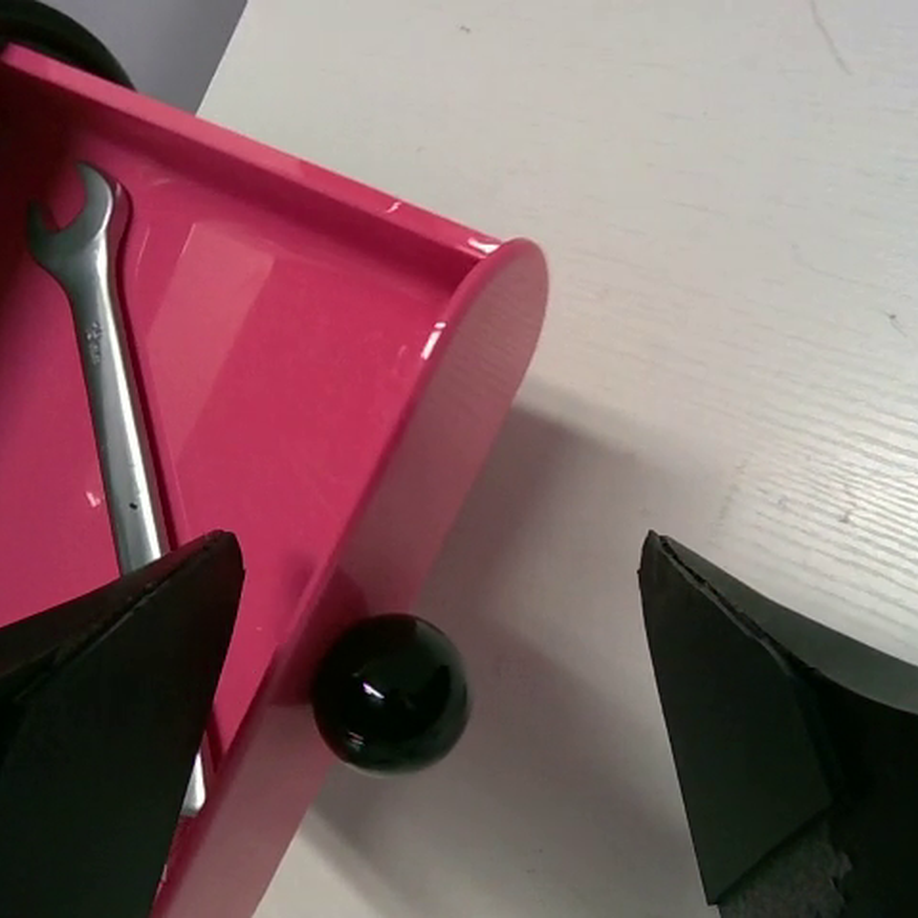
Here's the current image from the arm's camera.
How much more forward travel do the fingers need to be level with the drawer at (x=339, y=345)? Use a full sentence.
Counting only the direction the gripper points, the drawer at (x=339, y=345) is ahead of the jaw tips by 1.9 inches.
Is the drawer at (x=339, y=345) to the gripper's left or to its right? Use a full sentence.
In this image, the drawer at (x=339, y=345) sits on the gripper's left.
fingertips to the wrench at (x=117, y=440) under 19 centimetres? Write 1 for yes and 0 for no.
1
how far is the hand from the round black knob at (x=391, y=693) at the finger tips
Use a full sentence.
The straight-line distance between the gripper tips and the round black knob at (x=391, y=693) is 1.1 inches.
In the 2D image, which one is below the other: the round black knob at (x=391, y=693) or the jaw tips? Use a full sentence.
In the 2D image, the round black knob at (x=391, y=693) is below the jaw tips.
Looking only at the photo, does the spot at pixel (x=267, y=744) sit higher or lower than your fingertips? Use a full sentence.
In the photo, the spot at pixel (x=267, y=744) appears lower than the fingertips.
